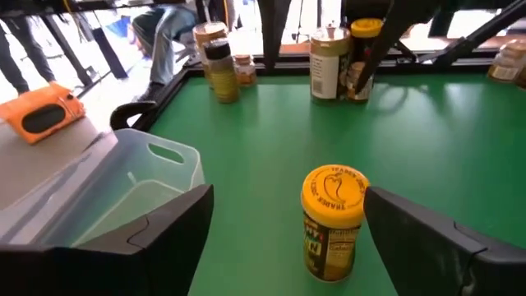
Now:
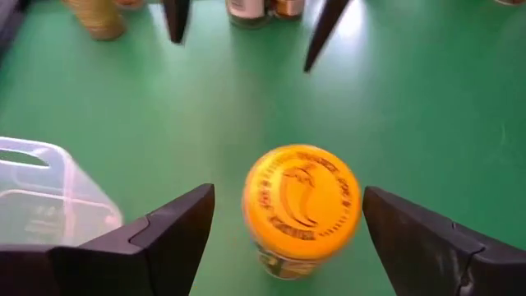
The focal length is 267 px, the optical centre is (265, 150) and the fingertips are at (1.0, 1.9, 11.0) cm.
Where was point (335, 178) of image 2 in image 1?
[355, 180]
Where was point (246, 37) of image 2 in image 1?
[322, 111]
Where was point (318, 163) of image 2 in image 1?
[344, 172]
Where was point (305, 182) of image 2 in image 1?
[336, 181]
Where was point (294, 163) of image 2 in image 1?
[329, 172]
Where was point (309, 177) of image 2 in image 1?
[338, 179]
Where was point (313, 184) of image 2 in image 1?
[341, 182]
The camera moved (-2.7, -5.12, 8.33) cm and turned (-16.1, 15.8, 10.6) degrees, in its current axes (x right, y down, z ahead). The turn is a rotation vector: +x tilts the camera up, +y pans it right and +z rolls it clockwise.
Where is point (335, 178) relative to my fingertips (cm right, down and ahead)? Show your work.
In image 1: (355, 180)
Lens distortion: small
Without the rotation = (355, 180) rotated by (16.1, -15.8, -10.6) degrees = (276, 95)
Disparity in y = 95 - 178 = -83 px
Pixels from centre = 95 - 150 = -55 px
Depth = (focal length · move down - pixels from centre · move ahead) / disparity = (267 · (-5.12) - (-55) · 8.33) / (-83) = (-1367.04 - (-458.15)) / (-83) = -908.89 / (-83) = 11.0 cm
Right of the camera = (x - centre x) · depth / focal length = (335 - 265) · 11.0 / 267 = 2.9 cm
Down from the camera = (y - centre y) · depth / focal length = (178 - 150) · 11.0 / 267 = 1.2 cm
Offset = (right, down, depth) - fingertips = (2.9, 1.2, 11.0) - (1.0, 1.9, 11.0) = (1.9, -0.7, 0.0) cm
Between the fingers? yes
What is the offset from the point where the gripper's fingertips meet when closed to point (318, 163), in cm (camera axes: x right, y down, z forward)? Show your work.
In image 1: (344, 172)
Lens distortion: small
Without the rotation = (344, 172) rotated by (16.1, -15.8, -10.6) degrees = (265, 89)
Disparity in y = 89 - 163 = -74 px
Pixels from centre = 89 - 150 = -61 px
Depth = (focal length · move down - pixels from centre · move ahead) / disparity = (267 · (-5.12) - (-61) · 8.33) / (-74) = (-1367.04 - (-508.13)) / (-74) = -858.91 / (-74) = 11.6 cm
Right of the camera = (x - centre x) · depth / focal length = (318 - 265) · 11.6 / 267 = 2.3 cm
Down from the camera = (y - centre y) · depth / focal length = (163 - 150) · 11.6 / 267 = 0.6 cm
Offset = (right, down, depth) - fingertips = (2.3, 0.6, 11.6) - (1.0, 1.9, 11.0) = (1.3, -1.3, 0.6) cm
Between the fingers? maybe
